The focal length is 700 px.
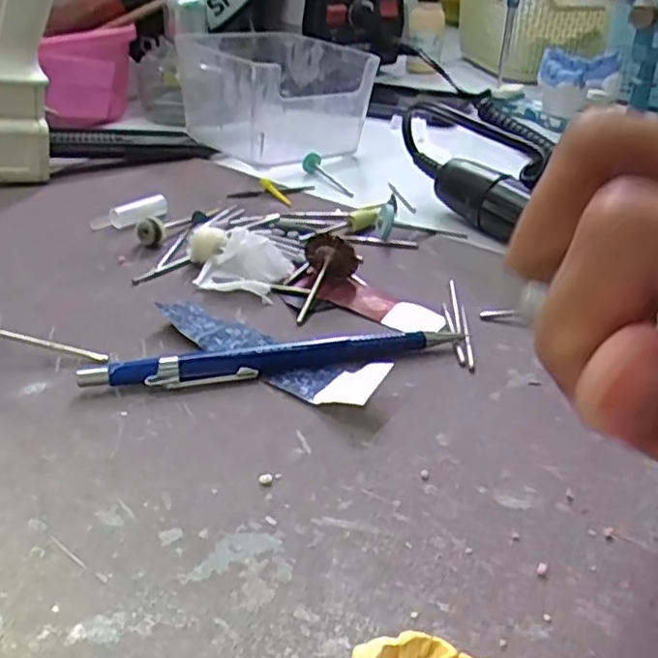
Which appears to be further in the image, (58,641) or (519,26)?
(519,26)

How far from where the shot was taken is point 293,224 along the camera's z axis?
34.7cm

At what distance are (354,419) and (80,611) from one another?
0.322 ft

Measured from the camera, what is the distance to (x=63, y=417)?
0.22 metres

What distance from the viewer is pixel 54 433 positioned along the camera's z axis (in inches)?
8.49

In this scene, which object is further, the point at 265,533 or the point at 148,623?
the point at 265,533

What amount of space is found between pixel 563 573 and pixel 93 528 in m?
0.12

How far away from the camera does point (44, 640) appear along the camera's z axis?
0.16m

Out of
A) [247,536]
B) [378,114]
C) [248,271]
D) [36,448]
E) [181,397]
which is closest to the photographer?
[247,536]

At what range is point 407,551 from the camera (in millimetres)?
182

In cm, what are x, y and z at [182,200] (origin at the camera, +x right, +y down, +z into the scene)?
(-8.1, -7.1, 38.7)

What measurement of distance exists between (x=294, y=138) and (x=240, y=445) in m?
0.28

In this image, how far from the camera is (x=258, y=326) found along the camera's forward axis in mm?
272

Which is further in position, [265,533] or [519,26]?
[519,26]

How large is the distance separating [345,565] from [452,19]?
831 millimetres

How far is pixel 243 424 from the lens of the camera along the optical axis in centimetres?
22.3

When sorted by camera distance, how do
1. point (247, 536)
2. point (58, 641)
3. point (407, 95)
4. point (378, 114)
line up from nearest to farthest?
point (58, 641) < point (247, 536) < point (378, 114) < point (407, 95)

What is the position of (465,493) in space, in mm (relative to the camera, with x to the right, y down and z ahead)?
(39, 47, 200)

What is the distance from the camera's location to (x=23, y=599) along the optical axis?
0.17m

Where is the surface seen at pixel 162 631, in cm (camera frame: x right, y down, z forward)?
(-3.8, 6.9, 16.0)

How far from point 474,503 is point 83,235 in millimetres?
231

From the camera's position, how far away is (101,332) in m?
0.27

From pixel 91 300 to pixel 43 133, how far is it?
0.489 ft
